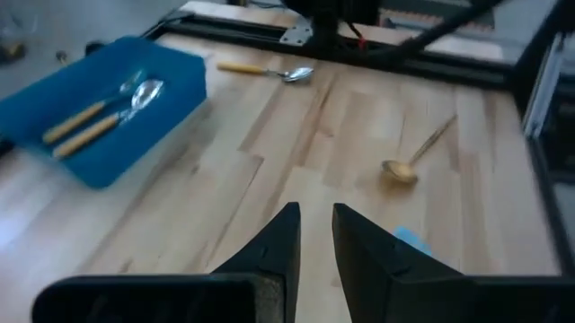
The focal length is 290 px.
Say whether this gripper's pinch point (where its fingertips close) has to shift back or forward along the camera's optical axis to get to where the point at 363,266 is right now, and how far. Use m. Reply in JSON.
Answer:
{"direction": "back", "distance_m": 0.037}

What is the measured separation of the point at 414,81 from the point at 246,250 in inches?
21.88

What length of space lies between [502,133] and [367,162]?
229mm

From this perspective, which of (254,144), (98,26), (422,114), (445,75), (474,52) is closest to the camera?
(254,144)

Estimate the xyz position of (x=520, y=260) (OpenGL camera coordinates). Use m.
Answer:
(0.254, -0.107, -0.317)

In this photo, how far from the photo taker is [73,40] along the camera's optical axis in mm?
2354

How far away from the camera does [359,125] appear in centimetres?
46.1

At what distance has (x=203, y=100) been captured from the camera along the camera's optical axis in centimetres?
49.7

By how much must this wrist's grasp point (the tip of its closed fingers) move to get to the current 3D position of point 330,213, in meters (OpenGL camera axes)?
(0.039, -0.041, -0.249)

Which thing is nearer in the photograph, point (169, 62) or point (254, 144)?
point (254, 144)

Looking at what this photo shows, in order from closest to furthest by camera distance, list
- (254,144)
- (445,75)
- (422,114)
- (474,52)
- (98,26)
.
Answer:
(254,144)
(422,114)
(445,75)
(474,52)
(98,26)

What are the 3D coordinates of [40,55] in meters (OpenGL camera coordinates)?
(-1.909, 0.836, -2.205)

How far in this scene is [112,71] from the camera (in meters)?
0.513

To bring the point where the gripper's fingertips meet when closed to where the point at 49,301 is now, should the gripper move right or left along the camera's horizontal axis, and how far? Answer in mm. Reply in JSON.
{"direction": "left", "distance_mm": 39}

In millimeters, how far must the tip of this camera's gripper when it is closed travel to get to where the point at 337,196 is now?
271

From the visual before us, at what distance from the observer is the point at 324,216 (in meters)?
0.355

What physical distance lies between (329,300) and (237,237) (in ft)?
0.399

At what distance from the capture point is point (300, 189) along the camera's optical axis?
38.1 centimetres

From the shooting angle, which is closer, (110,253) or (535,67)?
(110,253)

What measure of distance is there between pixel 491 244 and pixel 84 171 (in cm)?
48.5

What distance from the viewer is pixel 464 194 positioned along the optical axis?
375mm

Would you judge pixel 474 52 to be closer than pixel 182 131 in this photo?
No

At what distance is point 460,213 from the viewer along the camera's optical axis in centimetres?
35.6

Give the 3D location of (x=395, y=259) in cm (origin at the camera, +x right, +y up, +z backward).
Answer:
(2.3, -2.1, -6.4)

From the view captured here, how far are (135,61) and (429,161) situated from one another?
0.535 metres

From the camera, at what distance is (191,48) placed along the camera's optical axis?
61.1 cm

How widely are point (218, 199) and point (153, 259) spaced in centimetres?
10.0
